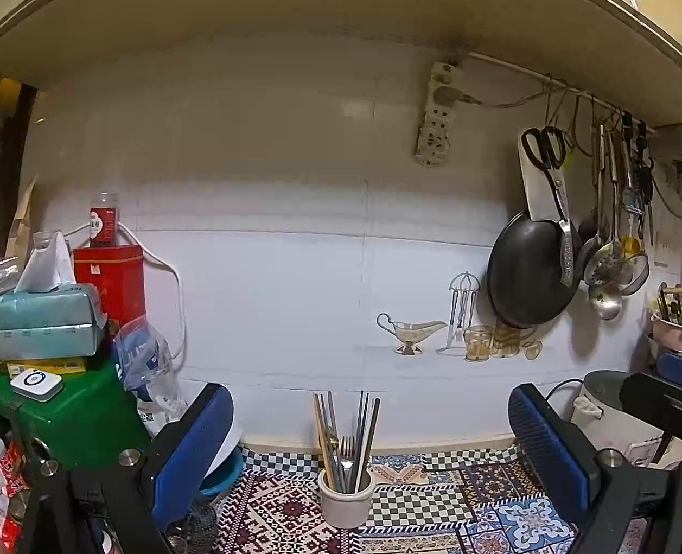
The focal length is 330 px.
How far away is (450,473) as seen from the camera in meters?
0.58

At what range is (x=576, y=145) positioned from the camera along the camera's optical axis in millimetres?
541

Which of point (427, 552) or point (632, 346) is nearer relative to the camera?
point (427, 552)

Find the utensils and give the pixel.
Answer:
(347, 445)

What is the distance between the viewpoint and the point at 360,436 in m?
0.52

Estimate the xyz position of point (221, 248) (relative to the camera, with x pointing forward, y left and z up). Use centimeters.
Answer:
(56.9, 21.5, 5.1)

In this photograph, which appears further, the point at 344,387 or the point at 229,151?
the point at 344,387

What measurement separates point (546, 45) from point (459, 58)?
0.17m

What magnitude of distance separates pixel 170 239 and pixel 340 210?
32.0 cm

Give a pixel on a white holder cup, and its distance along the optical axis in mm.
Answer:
[346, 502], 422 mm

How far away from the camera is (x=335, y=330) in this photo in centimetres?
59.8

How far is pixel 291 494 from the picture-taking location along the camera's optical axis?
1.704ft

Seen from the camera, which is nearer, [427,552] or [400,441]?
[427,552]

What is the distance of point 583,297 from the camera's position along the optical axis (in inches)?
23.84

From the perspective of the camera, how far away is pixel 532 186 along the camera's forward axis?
49.4 cm

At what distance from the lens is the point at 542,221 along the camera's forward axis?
0.50m

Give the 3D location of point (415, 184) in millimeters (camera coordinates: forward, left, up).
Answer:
(562, -129, 165)

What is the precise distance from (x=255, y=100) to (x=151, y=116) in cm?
21.9

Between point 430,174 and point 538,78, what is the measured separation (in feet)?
1.02
